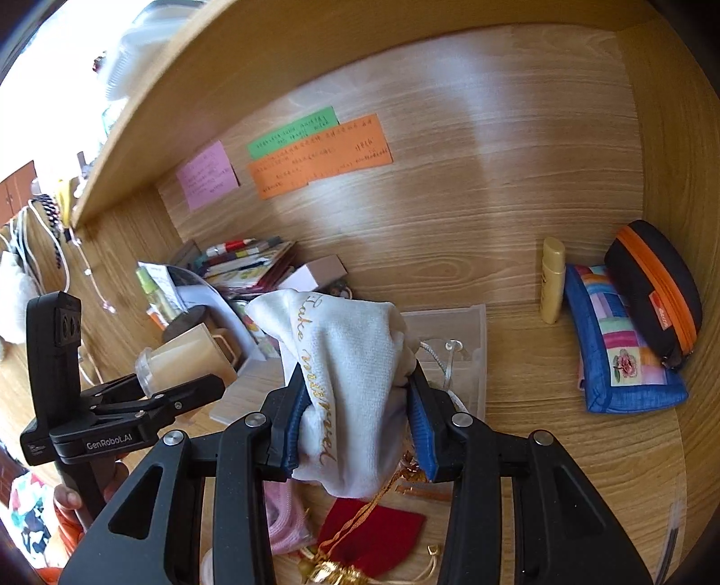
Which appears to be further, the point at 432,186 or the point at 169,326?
the point at 169,326

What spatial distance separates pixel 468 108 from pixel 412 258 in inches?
8.06

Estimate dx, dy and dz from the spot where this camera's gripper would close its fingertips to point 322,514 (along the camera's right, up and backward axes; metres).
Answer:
(-0.031, -0.160, -0.067)

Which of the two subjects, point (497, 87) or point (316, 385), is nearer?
point (316, 385)

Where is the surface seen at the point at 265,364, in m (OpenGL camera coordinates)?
(-0.140, -0.102, -0.411)

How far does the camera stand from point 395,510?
7.10 inches

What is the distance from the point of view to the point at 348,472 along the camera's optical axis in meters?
0.085

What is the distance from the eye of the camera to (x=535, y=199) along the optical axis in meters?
0.254

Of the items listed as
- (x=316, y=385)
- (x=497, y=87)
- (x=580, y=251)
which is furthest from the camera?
(x=580, y=251)

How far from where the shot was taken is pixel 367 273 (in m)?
0.402

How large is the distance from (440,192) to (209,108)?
271 millimetres

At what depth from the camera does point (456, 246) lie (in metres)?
0.330

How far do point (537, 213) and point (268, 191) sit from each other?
0.365 meters

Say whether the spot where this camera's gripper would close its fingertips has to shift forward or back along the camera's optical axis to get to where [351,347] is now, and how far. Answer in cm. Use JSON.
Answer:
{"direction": "back", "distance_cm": 3.7}

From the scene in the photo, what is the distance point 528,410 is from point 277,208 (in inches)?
16.22

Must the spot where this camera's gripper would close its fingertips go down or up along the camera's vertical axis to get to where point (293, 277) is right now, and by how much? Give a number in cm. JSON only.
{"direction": "up", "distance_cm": 6.5}

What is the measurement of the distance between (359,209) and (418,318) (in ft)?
0.539

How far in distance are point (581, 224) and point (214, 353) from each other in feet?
1.301

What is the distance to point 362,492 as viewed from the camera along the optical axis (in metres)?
0.087

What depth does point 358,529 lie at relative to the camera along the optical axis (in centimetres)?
17.2

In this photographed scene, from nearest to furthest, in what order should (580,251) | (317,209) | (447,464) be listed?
1. (447,464)
2. (580,251)
3. (317,209)

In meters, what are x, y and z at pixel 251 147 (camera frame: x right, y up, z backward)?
(-0.148, 0.216, -0.335)

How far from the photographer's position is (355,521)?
0.179 meters

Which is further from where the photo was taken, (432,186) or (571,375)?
(432,186)

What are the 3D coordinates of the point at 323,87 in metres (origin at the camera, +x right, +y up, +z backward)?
(-0.037, 0.246, -0.255)

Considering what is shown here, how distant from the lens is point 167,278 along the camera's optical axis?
0.288 m

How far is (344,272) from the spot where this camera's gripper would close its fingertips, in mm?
283
